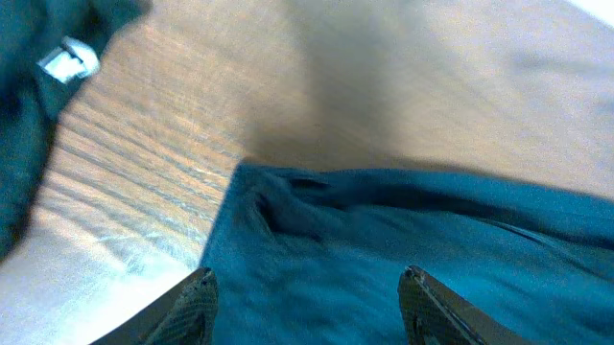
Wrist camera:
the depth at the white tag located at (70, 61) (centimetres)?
Close to 17.5 cm.
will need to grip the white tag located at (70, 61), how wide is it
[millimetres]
About 26 mm across.
